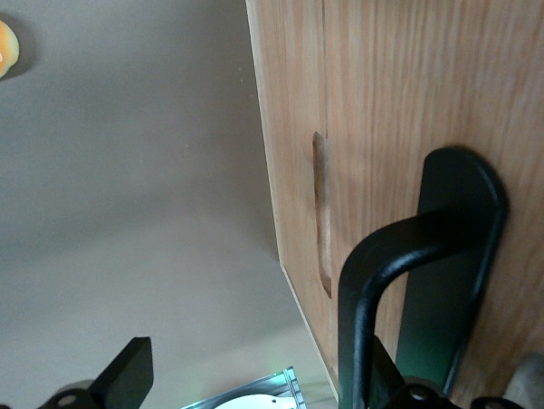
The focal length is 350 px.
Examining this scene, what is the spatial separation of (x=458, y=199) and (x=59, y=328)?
1.485ft

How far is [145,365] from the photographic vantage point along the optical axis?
5.50 inches

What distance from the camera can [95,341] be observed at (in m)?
0.428

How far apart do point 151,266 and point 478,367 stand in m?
0.349

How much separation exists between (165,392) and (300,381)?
22.4 cm

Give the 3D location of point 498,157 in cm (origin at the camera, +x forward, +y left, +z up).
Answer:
(8.3, -5.4, 1.1)

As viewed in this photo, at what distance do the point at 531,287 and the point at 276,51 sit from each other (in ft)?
0.715

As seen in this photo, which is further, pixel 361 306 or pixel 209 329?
pixel 209 329

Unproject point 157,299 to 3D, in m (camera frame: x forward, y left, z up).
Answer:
(0.420, 0.136, -0.114)

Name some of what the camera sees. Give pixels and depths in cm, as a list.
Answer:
- top drawer [421,98]: 10.6 cm
- long black handle [413,288]: 13.0 cm

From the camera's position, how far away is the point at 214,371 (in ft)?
1.699

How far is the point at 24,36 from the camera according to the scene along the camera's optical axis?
0.863 ft

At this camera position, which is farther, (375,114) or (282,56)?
(282,56)

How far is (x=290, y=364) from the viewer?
558mm

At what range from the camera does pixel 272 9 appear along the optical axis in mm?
233

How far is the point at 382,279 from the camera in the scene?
9.7cm

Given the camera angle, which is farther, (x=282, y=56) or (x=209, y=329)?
(x=209, y=329)

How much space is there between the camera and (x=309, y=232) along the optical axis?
0.271 meters
